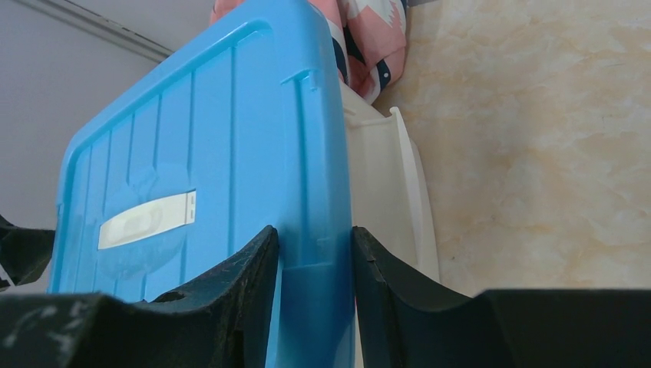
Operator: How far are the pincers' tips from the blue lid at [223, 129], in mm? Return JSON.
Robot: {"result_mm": 86}
